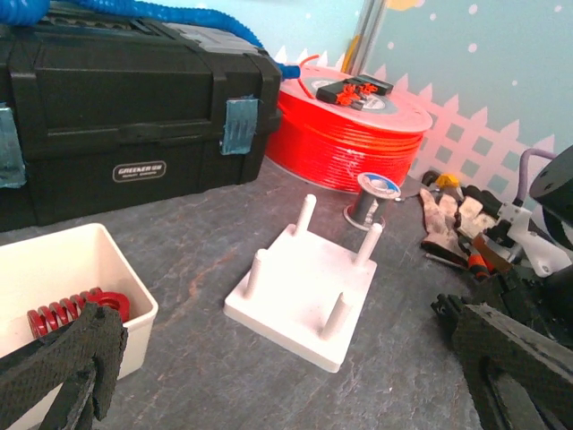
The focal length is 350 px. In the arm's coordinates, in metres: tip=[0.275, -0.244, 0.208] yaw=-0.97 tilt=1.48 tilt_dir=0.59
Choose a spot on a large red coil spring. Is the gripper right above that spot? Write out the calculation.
Large red coil spring: pixel (50, 317)
Where the gripper would land: below the picture
Gap right in the picture ≈ -0.157 m
Gap up in the picture ≈ 0.116 m
Picture right, in the arm's axes = (cos(yaw), sin(yaw)) = (cos(-0.97), sin(-0.97)) = (0.565, -0.825)
Picture up, in the arm's axes = (-sin(yaw), cos(yaw)) = (0.825, 0.565)
Move = gap right · picture right + gap up · picture up = -0.157 · (0.565, -0.825) + 0.116 · (0.825, 0.565) = (0.007, 0.195) m
Target = tip + move = (0.275, -0.244) + (0.007, 0.195) = (0.282, -0.049) m
Length of the move = √(0.007² + 0.195²) = 0.195 m
Lined up (within 0.02 m)? 0.195 ≥ 0.02, so no
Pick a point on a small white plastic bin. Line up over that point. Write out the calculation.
Small white plastic bin: pixel (45, 269)
Where the gripper would land: below the picture
Gap right in the picture ≈ -0.177 m
Gap up in the picture ≈ 0.148 m
Picture right, in the arm's axes = (cos(yaw), sin(yaw)) = (cos(-0.97), sin(-0.97)) = (0.565, -0.825)
Picture up, in the arm's axes = (-sin(yaw), cos(yaw)) = (0.825, 0.565)
Move = gap right · picture right + gap up · picture up = -0.177 · (0.565, -0.825) + 0.148 · (0.825, 0.565) = (0.022, 0.230) m
Target = tip + move = (0.275, -0.244) + (0.022, 0.230) = (0.297, -0.014) m
Length of the move = √(0.022² + 0.230²) = 0.231 m
Lined up before the move (within 0.02 m)? 0.231 ≥ 0.02, so no
